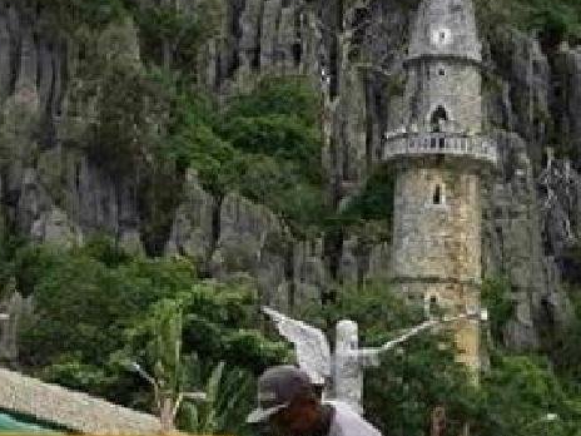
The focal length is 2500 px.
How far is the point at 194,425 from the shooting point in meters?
55.4

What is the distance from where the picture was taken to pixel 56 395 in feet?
123

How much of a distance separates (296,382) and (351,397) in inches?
1320

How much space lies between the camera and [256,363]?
7389cm

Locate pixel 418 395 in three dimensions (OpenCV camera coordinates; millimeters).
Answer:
(3838, 5298, 74610)

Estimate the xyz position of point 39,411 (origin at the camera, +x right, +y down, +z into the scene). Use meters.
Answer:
(-3.00, 2.31, 29.72)

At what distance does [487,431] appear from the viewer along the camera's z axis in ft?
254

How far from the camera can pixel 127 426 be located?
36.4 metres

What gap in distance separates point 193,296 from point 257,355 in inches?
105

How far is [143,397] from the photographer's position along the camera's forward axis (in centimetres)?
6952

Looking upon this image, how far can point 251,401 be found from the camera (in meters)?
68.3

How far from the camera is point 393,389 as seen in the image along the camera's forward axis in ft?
245

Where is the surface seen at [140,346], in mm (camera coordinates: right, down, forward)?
(-4262, 3654, 70944)

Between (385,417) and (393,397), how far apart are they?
0.76m

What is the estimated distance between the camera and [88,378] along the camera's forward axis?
70.7 metres

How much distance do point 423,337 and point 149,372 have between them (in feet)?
37.2
